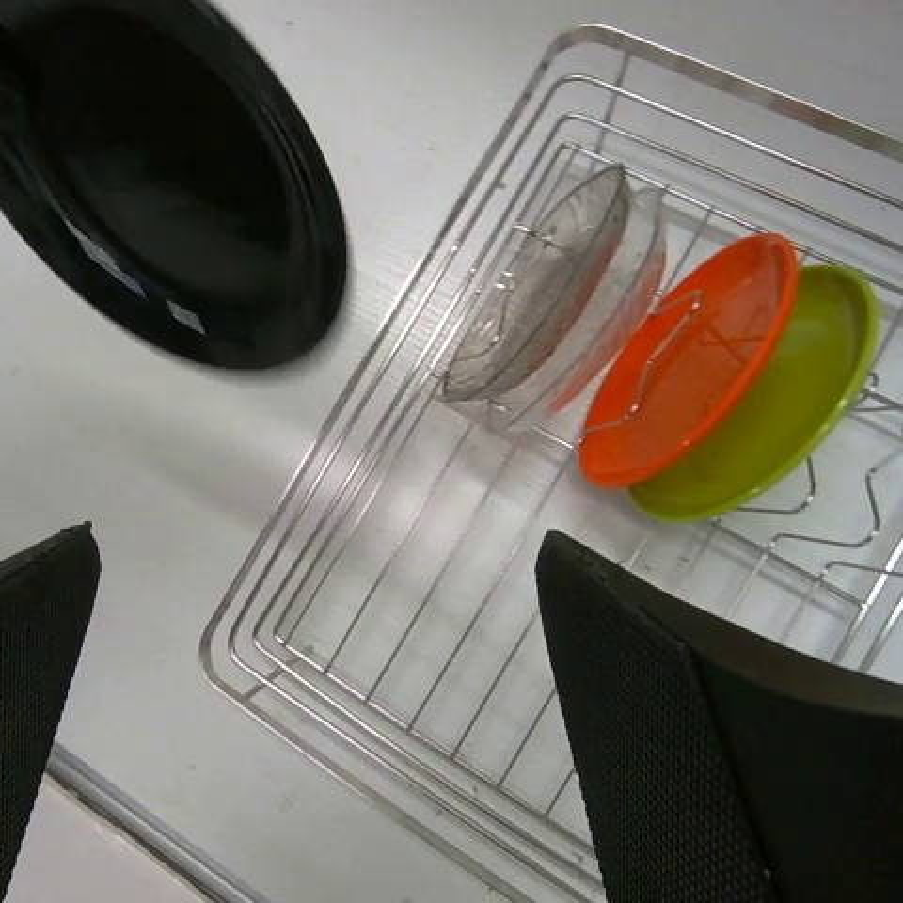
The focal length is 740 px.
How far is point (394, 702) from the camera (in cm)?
46.5
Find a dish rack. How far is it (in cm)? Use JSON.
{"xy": [373, 631], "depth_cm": 47.3}
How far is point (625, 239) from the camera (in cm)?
34.6
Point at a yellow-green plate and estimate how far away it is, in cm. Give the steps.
Position in the image: (811, 377)
Edge pixels: (682, 521), (868, 284)
Span in the image = √((868 − 682)² + (521 − 284)²) = 301 px
Actual span ≈ 13.2 cm
Distance from the camera = focal length × actual span / span in the image = 740 × 13.2 / 301 = 32.5 cm
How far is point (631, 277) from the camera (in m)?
0.343
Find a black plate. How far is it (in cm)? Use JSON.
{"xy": [164, 179], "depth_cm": 24.7}
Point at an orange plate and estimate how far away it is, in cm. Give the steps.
Position in the image: (695, 356)
Edge pixels: (591, 480), (789, 243)
Span in the image = √((789 − 591)² + (480 − 243)²) = 309 px
Actual span ≈ 14.6 cm
Distance from the camera = focal length × actual span / span in the image = 740 × 14.6 / 309 = 35.0 cm
